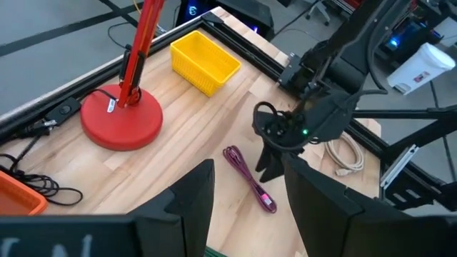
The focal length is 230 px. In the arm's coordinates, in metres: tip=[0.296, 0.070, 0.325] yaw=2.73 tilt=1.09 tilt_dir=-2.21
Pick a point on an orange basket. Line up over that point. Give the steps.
Orange basket: at (23, 202)
Spot straight below the gripper: below the image
Gap right in the image: about -0.187 m
Gap up in the image: about 0.068 m
Image right, in the arm's axes = (cos(yaw), sin(yaw)) = (cos(2.73), sin(2.73)) = (-0.916, 0.400)
Image up, in the arm's axes = (-sin(yaw), cos(yaw)) = (-0.400, -0.916)
Move = gap right * image right + gap up * image up = -0.187 * (-0.916, 0.400) + 0.068 * (-0.400, -0.916) = (0.144, -0.137) m
Target = tip + move = (0.296, 0.070) + (0.144, -0.137) = (0.440, -0.067) m
Distance to move = sqrt(0.144^2 + (-0.137)^2) = 0.199 m
Lined up before the move (within 0.02 m)? 0.199 >= 0.02, so no
